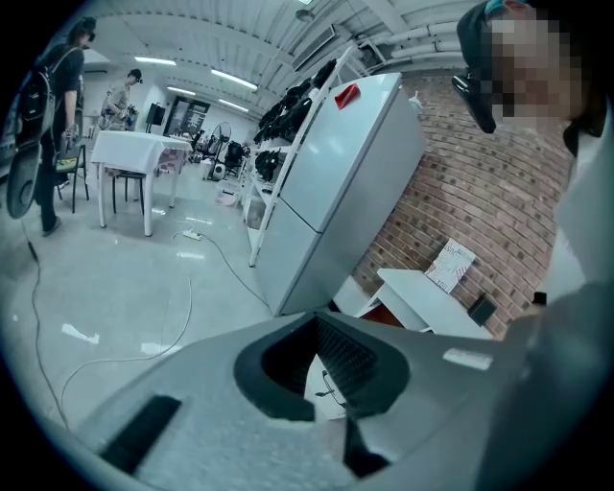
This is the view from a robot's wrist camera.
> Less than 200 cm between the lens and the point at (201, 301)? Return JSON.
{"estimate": true}
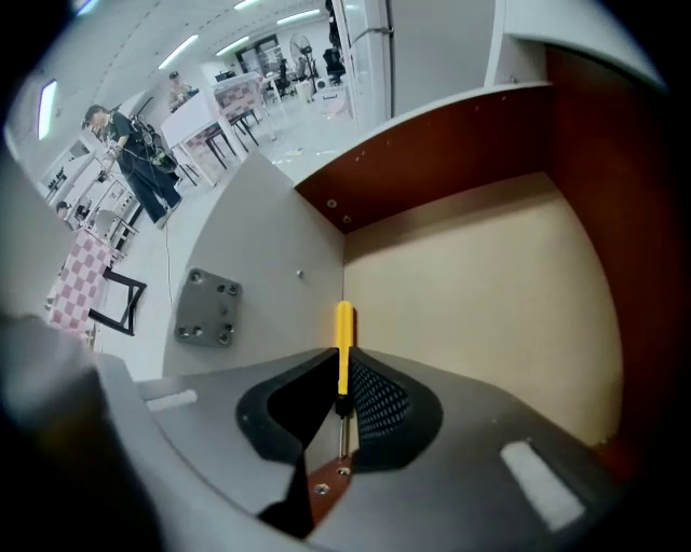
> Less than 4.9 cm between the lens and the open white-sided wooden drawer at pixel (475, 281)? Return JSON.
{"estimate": false}
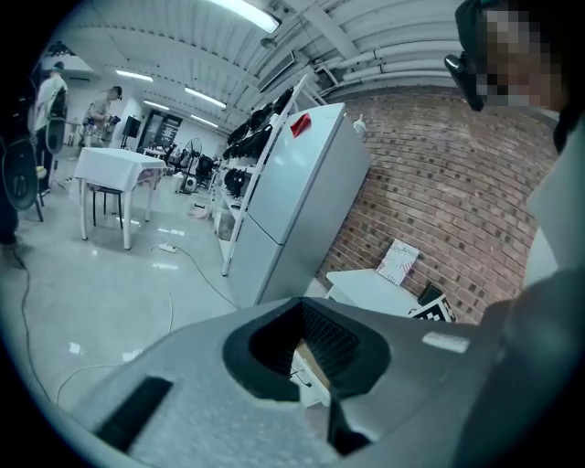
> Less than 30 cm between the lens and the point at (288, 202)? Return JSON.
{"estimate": false}
